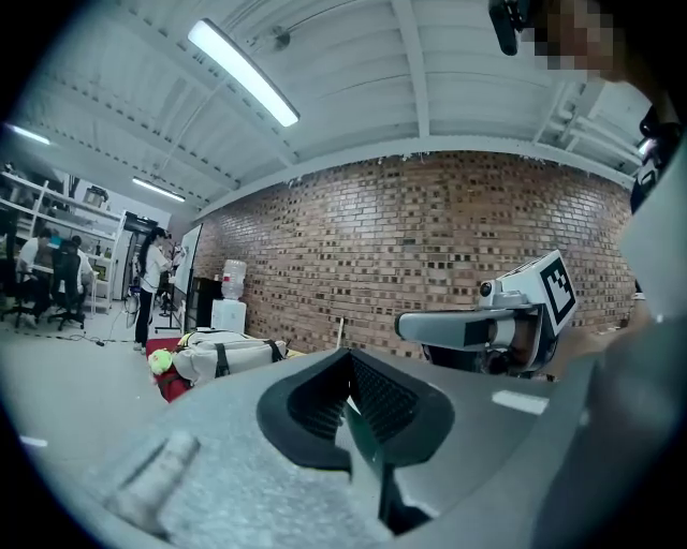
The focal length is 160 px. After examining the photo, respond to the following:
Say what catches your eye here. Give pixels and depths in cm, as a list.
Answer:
- backpack [220, 355]: 35.7 cm

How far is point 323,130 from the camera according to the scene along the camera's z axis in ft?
5.169

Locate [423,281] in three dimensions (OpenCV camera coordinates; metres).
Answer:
(0.566, 0.077, 1.116)

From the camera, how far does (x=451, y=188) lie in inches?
44.13

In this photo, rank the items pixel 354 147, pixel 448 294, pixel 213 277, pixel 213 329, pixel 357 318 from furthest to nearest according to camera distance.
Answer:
pixel 213 277
pixel 354 147
pixel 357 318
pixel 448 294
pixel 213 329

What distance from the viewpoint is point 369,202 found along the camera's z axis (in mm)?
1391

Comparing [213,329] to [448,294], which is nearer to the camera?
[213,329]

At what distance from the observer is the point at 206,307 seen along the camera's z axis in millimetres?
1682

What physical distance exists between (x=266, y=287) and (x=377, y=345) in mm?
1310

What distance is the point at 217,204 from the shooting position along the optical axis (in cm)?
275.7

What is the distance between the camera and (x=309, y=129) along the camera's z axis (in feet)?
5.124

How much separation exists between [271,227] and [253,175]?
144.7cm

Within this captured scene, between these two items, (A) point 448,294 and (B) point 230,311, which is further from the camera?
(B) point 230,311

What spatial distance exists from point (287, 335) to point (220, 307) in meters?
0.771

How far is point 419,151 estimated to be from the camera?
50.54 inches

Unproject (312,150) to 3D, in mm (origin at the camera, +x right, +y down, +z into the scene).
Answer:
(-449, -1647, 1896)

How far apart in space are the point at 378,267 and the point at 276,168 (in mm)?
2348

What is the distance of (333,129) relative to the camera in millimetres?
1561
